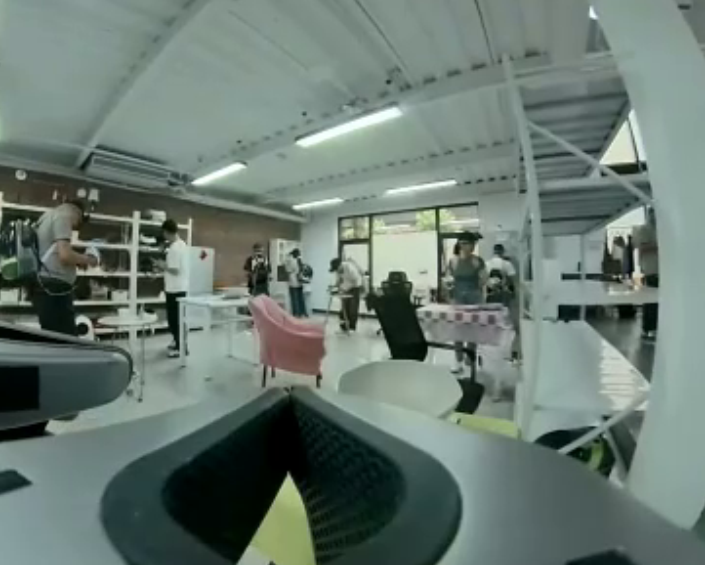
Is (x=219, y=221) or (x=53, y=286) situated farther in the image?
(x=219, y=221)

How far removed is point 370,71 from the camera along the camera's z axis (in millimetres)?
2278

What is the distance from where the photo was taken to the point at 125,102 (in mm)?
1909

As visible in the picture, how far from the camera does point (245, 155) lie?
367.4 centimetres

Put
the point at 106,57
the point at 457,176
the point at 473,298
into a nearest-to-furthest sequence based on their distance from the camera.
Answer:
1. the point at 106,57
2. the point at 473,298
3. the point at 457,176

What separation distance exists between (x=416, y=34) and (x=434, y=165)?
261.2cm

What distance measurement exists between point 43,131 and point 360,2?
401.3 cm

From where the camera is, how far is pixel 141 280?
12.892ft

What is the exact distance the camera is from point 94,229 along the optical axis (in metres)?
3.23

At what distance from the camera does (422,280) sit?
5.42 metres

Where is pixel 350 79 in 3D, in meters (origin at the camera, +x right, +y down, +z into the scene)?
(0.052, -1.863, 2.377)

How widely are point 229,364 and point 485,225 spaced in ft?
15.15

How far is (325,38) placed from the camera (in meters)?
1.81

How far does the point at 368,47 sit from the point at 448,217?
12.077 feet

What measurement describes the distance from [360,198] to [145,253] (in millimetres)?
3935

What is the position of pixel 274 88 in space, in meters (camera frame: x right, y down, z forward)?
(-0.695, -1.875, 2.423)

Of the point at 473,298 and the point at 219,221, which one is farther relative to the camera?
the point at 219,221

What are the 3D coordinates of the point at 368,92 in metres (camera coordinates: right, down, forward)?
(0.223, -1.868, 2.622)

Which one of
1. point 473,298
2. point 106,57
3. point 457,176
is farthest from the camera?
point 457,176

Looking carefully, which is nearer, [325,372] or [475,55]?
[475,55]

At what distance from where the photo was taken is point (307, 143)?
2.92 m

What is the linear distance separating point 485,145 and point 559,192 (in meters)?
3.34

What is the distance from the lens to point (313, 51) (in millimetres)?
1963
